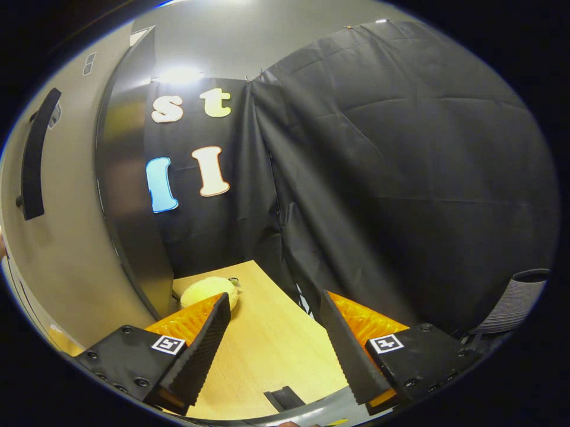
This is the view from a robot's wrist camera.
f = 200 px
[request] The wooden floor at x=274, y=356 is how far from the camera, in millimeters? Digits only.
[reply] 315
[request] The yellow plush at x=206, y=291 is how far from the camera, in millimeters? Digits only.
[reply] 458
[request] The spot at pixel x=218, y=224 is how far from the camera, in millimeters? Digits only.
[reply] 1055
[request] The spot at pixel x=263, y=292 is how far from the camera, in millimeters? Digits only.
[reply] 578
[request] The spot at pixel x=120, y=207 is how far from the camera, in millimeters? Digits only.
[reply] 268
